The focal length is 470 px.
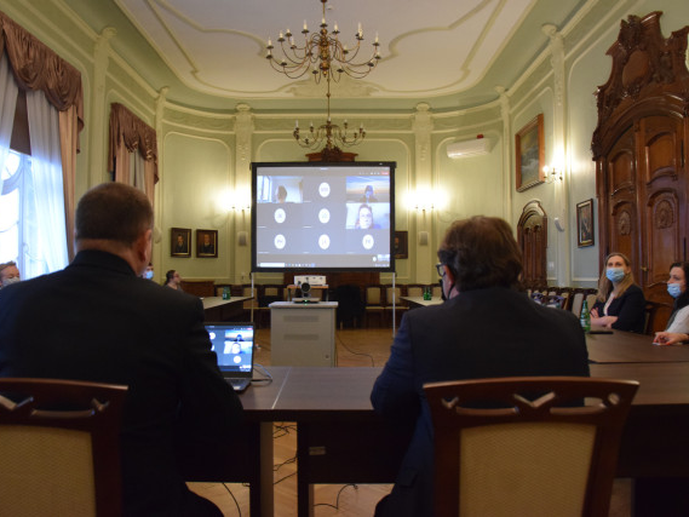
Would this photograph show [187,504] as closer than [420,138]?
Yes

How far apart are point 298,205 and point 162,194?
5.52 metres

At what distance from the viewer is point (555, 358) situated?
112cm

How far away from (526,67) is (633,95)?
132 inches

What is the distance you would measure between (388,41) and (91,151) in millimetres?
4817

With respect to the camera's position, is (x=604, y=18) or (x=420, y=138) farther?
(x=420, y=138)

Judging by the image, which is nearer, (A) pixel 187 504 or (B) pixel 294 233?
(A) pixel 187 504

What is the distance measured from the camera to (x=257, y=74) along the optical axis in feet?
28.3

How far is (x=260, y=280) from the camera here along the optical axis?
33.3ft

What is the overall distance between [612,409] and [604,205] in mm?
5794

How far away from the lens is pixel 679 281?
329cm

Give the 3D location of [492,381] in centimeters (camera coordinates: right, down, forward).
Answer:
(29, 24, 93)

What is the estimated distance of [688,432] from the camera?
1534 millimetres

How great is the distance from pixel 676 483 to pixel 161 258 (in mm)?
8791

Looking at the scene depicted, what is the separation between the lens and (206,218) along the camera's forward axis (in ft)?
32.9

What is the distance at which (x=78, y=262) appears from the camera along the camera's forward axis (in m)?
1.12

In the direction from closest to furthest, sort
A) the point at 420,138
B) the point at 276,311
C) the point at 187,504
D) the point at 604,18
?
the point at 187,504 → the point at 276,311 → the point at 604,18 → the point at 420,138

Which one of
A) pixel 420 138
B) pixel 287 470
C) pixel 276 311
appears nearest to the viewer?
pixel 287 470

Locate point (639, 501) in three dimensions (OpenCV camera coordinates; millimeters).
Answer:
(1183, 976, 1915)

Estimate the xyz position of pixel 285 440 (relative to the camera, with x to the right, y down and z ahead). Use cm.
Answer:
(-39, 120, 309)

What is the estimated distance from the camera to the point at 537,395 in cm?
113

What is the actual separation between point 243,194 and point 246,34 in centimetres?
371

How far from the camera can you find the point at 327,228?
4.77m
